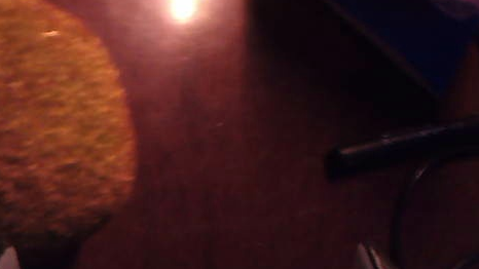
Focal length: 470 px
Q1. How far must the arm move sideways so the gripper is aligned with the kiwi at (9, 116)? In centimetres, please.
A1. left: 4.0 centimetres

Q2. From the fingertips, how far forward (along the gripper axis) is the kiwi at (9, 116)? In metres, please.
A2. 0.019 metres

